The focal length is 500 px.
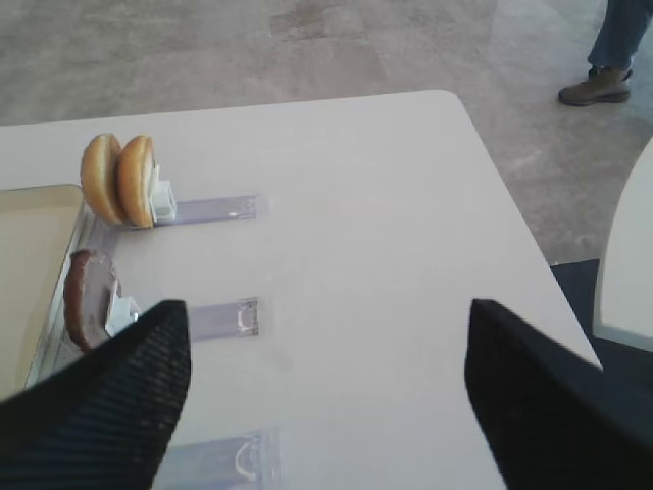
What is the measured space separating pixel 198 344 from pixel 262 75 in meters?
2.216

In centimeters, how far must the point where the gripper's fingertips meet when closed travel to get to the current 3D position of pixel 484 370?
3.7

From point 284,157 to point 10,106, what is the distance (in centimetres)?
221.5

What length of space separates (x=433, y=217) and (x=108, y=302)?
0.332m

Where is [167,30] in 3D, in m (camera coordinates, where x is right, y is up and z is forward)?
(-0.907, 1.114, 2.817)

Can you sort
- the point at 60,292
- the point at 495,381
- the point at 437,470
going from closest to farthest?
the point at 495,381, the point at 437,470, the point at 60,292

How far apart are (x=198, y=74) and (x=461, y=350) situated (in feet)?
7.722

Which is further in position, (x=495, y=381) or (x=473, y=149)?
(x=473, y=149)

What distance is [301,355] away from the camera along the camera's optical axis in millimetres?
432

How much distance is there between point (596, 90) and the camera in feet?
7.448

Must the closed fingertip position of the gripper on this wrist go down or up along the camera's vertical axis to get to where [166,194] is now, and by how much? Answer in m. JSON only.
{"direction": "up", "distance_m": 0.061}

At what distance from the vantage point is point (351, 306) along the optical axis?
466mm

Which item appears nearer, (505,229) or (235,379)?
(235,379)

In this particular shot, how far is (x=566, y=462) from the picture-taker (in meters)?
0.076

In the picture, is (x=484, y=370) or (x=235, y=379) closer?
(x=484, y=370)

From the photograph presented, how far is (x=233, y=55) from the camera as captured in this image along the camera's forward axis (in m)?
2.607

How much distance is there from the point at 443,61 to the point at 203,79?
1216 mm

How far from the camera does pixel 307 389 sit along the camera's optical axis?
1.348 ft

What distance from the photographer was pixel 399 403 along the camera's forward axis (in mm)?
401

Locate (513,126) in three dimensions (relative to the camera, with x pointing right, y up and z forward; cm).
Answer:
(80.6, 44.9, 219.3)

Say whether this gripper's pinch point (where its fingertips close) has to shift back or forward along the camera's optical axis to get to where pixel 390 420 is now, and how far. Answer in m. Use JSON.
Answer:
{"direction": "forward", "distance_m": 0.270}

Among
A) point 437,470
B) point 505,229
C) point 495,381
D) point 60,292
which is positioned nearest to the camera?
point 495,381

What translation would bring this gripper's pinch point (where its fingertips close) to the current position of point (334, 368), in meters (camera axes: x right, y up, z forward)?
(0.004, -0.093, 0.301)

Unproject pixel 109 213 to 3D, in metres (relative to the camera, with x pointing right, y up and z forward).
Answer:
(-0.213, 0.014, 0.487)

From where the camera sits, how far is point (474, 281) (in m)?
0.483

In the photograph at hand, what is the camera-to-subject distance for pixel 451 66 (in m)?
2.548

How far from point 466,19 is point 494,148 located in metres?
1.214
